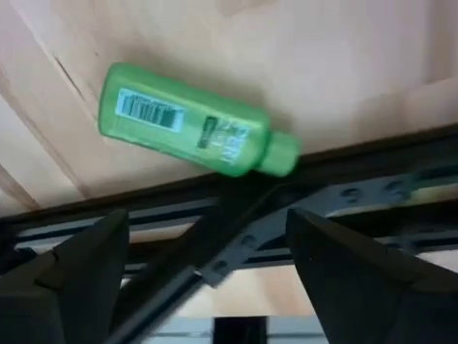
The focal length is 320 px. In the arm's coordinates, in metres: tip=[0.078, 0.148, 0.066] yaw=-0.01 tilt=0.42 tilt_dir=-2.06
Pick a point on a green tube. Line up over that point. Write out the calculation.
Green tube: at (191, 121)
Where the gripper would land: (231, 133)
Gap right in the picture ≈ -0.019 m
Gap up in the picture ≈ 0.005 m
Picture right, in the arm's axes = (cos(yaw), sin(yaw)) = (cos(-0.01), sin(-0.01)) = (1.000, -0.010)
Picture up, in the arm's axes = (-sin(yaw), cos(yaw)) = (0.010, 1.000)
Move = gap right × picture right + gap up × picture up = -0.019 × (1.000, -0.010) + 0.005 × (0.010, 1.000) = (-0.019, 0.005) m
Target = tip + move = (0.078, 0.148) + (-0.019, 0.005) = (0.059, 0.153) m
Length of the move = √((-0.019)² + 0.005²) = 0.01965 m
Already lined up (within 0.02 m)? 0.01965 < 0.02, so yes
